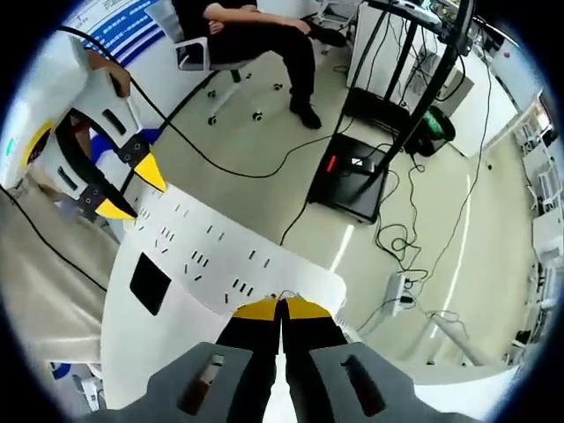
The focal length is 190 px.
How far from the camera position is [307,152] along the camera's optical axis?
1.007 metres

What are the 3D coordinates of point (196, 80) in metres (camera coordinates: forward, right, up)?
(1.222, -0.771, 1.211)

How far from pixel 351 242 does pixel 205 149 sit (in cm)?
102.5

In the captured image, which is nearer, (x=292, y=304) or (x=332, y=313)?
(x=292, y=304)

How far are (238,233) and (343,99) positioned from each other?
1374 mm

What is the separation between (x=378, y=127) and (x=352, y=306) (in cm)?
109.2

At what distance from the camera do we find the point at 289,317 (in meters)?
0.080

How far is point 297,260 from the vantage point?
0.133 m

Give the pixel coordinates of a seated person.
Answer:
(256,39)

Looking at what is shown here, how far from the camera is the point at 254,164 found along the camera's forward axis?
1.016 meters

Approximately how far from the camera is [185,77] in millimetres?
1099

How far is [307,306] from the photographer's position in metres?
0.091

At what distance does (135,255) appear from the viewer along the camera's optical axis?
15.4cm

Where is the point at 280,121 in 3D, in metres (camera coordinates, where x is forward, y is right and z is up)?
(1.081, -0.005, 0.596)

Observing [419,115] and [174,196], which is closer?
[174,196]

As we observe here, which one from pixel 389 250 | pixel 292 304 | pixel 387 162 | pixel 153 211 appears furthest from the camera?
pixel 389 250

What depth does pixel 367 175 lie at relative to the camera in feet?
2.832

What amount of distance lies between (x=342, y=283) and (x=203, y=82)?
1893 mm
